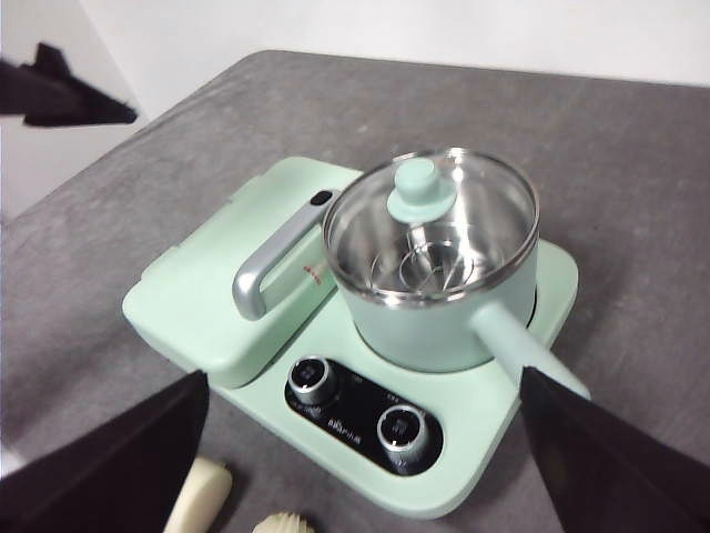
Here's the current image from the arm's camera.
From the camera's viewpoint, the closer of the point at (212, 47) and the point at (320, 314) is the point at (320, 314).
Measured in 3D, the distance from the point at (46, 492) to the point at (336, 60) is 0.947 metres.
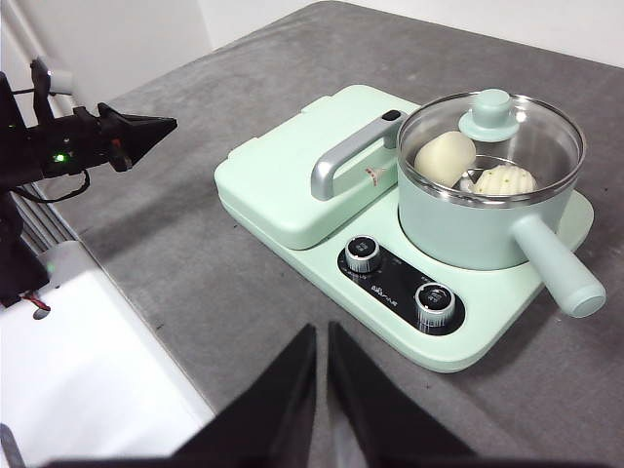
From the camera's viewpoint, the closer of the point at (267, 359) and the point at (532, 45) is the point at (267, 359).
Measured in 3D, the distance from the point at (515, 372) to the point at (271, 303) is 0.246 metres.
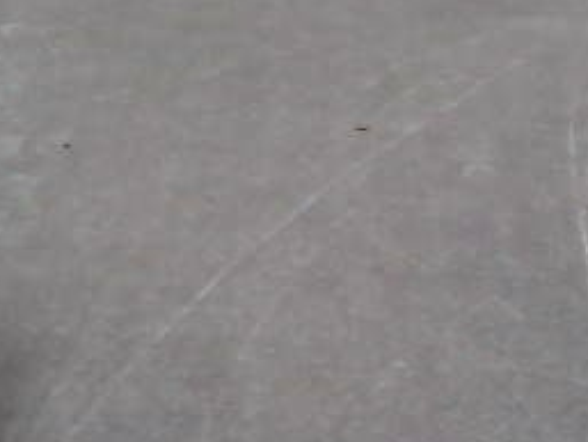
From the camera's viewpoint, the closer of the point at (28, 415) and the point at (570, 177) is the point at (28, 415).
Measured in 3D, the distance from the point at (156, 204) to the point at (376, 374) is 0.119 metres.
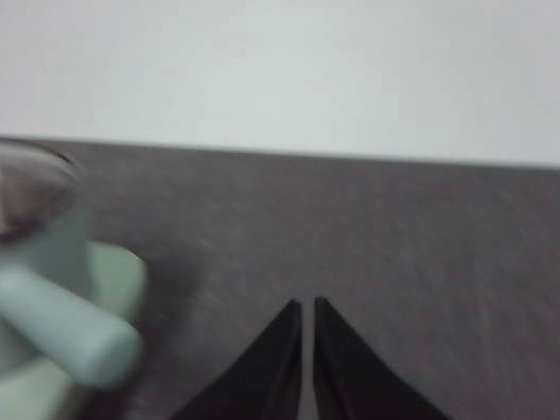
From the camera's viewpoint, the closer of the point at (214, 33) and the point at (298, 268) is the point at (298, 268).
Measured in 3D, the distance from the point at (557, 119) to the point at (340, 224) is 0.388 metres.
